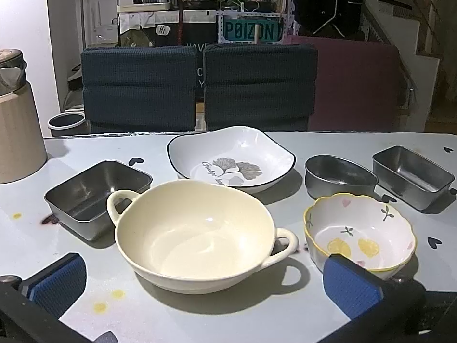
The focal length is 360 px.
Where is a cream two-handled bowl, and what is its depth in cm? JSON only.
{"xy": [196, 235], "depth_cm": 43.9}
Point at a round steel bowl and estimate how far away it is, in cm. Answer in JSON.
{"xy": [339, 168], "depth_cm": 53.6}
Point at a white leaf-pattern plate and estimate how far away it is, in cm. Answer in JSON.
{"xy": [230, 158], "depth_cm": 60.0}
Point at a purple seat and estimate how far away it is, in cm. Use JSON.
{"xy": [355, 86], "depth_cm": 185.2}
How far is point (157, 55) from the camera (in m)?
1.00
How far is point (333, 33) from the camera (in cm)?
186.3
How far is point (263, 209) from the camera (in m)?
0.40
